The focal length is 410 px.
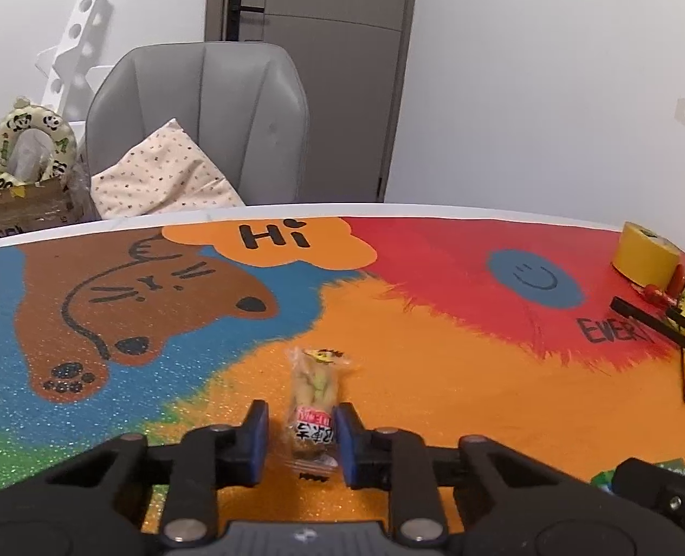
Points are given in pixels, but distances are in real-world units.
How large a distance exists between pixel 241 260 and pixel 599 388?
0.256 m

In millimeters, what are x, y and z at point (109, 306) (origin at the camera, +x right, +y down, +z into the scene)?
(-139, 15, 214)

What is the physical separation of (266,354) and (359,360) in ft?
0.158

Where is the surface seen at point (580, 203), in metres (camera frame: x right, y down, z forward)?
(0.598, -0.199, 0.877)

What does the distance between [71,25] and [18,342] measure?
5.317 feet

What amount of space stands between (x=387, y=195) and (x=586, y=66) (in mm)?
1274

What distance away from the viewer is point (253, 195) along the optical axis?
826 millimetres

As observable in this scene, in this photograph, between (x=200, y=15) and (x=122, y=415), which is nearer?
(x=122, y=415)

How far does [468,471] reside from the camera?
85 mm

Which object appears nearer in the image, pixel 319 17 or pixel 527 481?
pixel 527 481

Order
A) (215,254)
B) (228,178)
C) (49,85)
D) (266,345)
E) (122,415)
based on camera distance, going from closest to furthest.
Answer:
(122,415) < (266,345) < (215,254) < (228,178) < (49,85)

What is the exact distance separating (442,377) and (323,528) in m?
0.157

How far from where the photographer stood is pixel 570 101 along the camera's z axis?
2.796 feet

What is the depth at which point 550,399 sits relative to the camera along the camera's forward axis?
0.655 ft

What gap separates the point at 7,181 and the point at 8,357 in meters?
1.451

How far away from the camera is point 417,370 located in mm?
206

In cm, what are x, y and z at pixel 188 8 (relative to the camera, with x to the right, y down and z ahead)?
(-57.8, -111.0, 127.8)

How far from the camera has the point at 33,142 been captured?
3.571ft

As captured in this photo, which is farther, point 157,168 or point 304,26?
point 304,26

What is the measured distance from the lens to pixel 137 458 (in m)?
0.078

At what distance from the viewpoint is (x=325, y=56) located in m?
1.568

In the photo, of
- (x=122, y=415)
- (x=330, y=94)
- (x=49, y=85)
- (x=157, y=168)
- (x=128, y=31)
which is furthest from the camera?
(x=330, y=94)

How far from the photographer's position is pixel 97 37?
119.7 cm
